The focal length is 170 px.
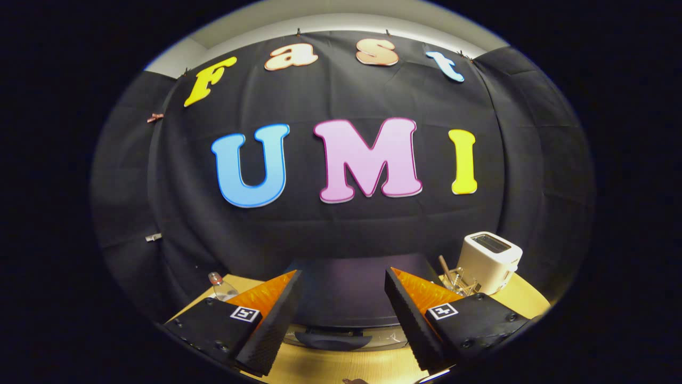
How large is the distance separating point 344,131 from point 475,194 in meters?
0.608

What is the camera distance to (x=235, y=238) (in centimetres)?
56.8

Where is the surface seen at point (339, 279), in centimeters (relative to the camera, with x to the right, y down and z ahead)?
(-1.1, 17.7, 30.1)

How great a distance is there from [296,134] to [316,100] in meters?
0.171

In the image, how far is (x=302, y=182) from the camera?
0.559m

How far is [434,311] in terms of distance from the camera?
6.1 centimetres

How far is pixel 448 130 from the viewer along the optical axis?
1.854 feet

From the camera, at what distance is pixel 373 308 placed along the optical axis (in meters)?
0.212

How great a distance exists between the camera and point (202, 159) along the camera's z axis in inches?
20.28

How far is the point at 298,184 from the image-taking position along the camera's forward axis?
0.560m

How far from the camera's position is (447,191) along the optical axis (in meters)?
0.590

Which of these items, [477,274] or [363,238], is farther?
[363,238]

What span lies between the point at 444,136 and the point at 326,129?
1.481 ft

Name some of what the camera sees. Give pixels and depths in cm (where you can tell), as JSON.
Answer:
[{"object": "wooden table", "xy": [341, 365]}, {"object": "white pop-up toaster", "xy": [489, 261]}, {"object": "clear glass holder", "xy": [459, 279]}, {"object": "toaster oven", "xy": [346, 290], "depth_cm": 26.4}, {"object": "clear bottle", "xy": [221, 288]}]

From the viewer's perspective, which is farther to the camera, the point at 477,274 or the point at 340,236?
the point at 340,236

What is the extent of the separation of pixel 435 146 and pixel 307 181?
1.597 feet

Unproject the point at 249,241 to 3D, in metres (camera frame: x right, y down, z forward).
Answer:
(-0.363, 0.186, 0.574)

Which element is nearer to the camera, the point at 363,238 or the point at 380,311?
the point at 380,311
